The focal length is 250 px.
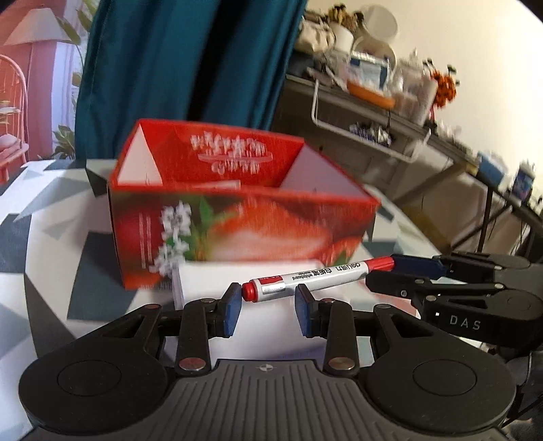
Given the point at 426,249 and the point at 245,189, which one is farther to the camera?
the point at 426,249

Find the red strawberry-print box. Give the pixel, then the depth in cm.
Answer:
(238, 210), 23.2 cm

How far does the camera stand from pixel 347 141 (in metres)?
1.14

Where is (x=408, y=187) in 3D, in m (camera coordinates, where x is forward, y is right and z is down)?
(1.180, 0.748, -0.219)

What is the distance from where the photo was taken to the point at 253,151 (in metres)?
0.43

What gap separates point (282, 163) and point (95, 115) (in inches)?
16.08

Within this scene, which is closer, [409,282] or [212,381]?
[212,381]

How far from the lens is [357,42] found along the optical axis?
805 mm

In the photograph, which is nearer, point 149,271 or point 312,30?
point 149,271

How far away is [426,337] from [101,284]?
0.972 feet

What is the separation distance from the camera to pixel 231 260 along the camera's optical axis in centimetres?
26.8

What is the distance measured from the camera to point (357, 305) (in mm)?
322

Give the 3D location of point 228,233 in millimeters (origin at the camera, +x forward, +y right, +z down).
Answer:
(244, -38, 4)

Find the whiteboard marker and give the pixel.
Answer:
(307,276)

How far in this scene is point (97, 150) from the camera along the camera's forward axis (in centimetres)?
46.2

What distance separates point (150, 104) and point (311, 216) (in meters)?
0.40

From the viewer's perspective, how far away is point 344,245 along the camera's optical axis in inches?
12.69

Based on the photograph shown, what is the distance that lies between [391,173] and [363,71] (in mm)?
615

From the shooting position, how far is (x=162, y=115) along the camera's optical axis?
45.8 cm
